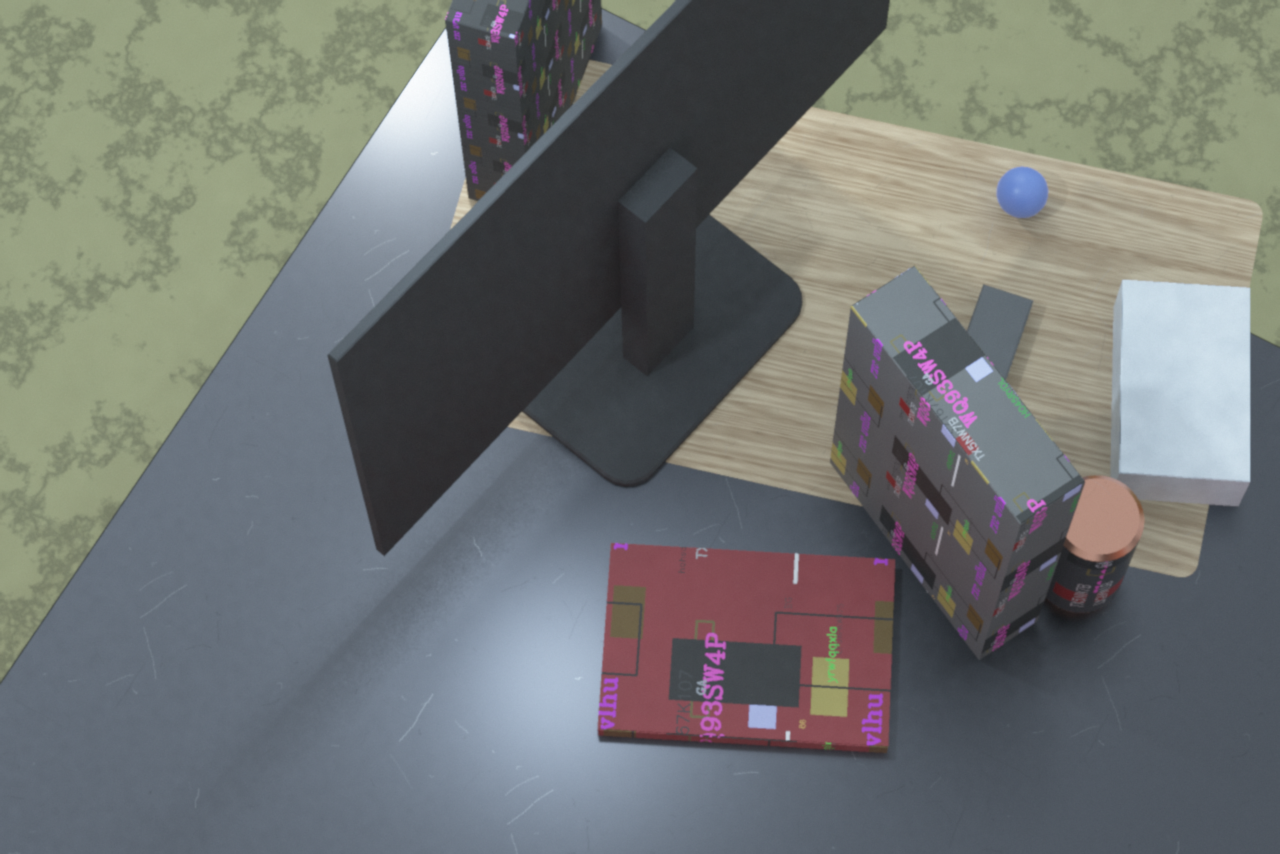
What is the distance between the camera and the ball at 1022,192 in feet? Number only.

7.9

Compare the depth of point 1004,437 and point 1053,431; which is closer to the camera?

point 1004,437

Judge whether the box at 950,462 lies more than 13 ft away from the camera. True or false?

False.

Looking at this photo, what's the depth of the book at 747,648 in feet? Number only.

7.5

